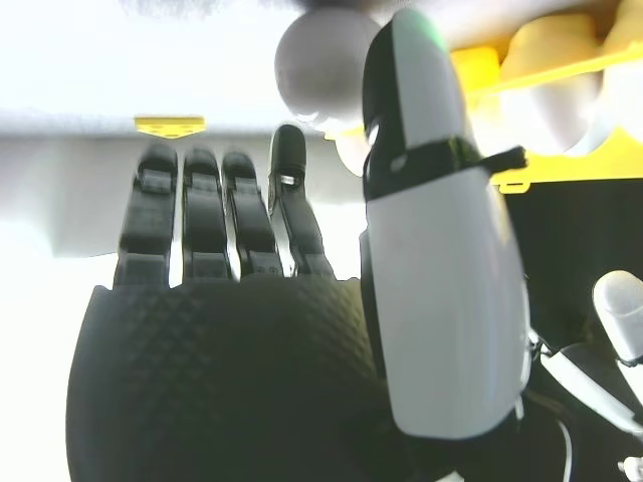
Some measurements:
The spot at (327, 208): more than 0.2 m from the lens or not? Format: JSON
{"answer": true}

